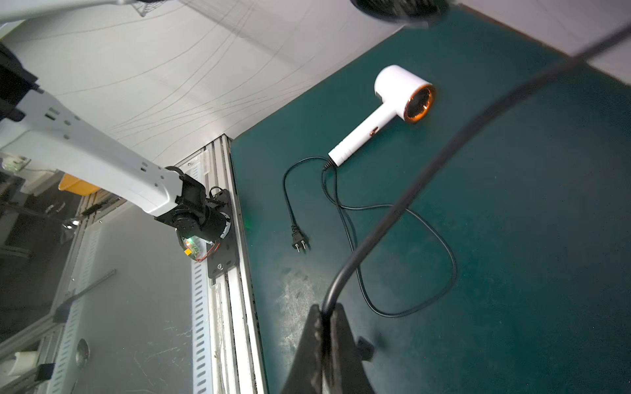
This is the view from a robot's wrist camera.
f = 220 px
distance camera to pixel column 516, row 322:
28.2 centimetres
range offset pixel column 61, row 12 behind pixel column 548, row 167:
6.6 centimetres
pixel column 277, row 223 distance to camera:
48.2 centimetres
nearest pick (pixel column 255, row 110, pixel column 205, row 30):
pixel column 205, row 30
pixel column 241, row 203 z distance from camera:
54.7 centimetres
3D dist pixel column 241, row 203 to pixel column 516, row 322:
53.7 centimetres
